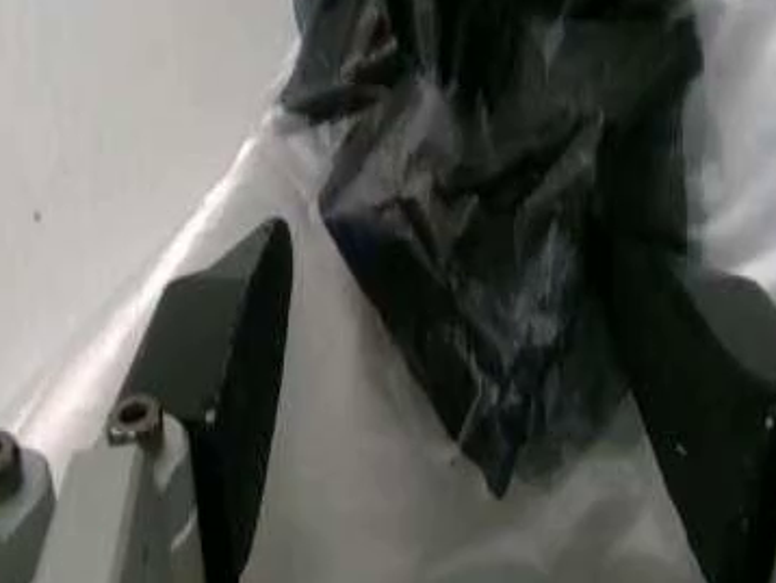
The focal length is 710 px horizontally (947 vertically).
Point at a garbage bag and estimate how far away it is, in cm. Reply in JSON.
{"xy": [497, 50], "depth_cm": 11.9}
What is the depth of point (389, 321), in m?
0.128
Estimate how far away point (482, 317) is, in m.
0.119
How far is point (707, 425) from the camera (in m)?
0.095
